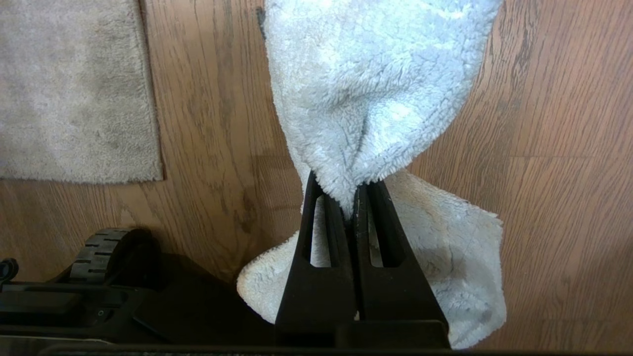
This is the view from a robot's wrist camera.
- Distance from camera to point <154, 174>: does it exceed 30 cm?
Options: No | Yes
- Yes
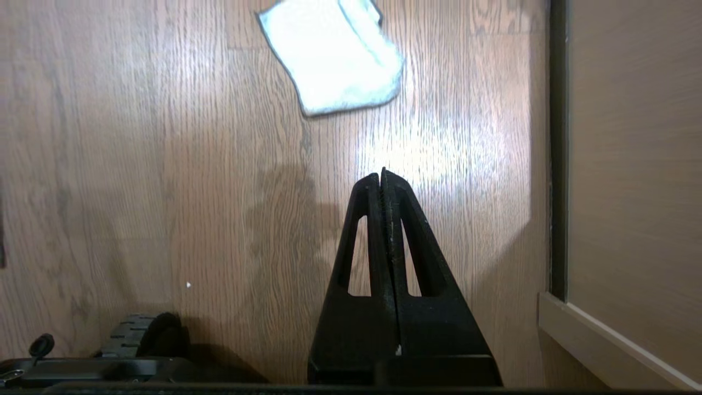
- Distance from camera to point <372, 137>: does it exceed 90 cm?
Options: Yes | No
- No
